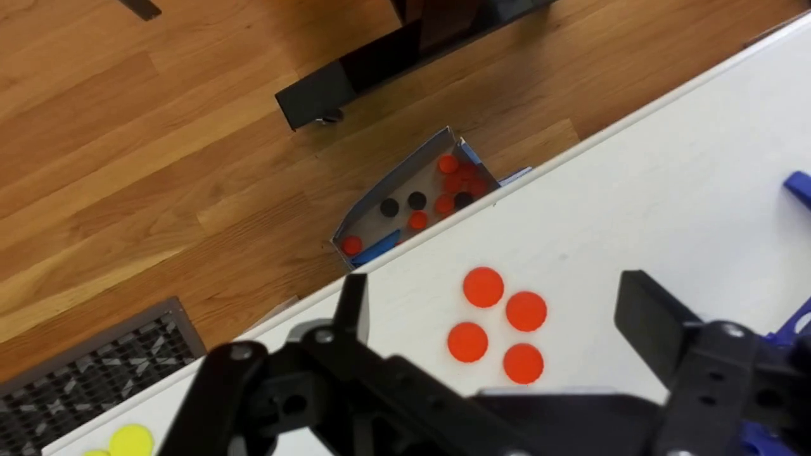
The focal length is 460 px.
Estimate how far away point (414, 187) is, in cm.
78.1
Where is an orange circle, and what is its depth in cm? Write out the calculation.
Pixel: (522, 356)
Opposite edges: (508, 349), (538, 378)
Apparent size = sqrt((538 - 508)^2 + (378 - 349)^2) = 42 px
True size: about 3.3 cm
Distance from the camera = focal length * true size / apparent size = 460 * 3.3 / 42 = 36.1 cm
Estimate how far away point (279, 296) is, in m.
1.006
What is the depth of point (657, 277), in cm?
36.6
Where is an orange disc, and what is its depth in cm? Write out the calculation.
Pixel: (483, 285)
Opposite edges: (463, 287), (504, 287)
Apparent size = 504 - 463 = 41 px
True size: about 3.2 cm
Distance from the camera = focal length * true size / apparent size = 460 * 3.2 / 41 = 35.9 cm
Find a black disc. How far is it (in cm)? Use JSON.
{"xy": [418, 200], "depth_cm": 78.3}
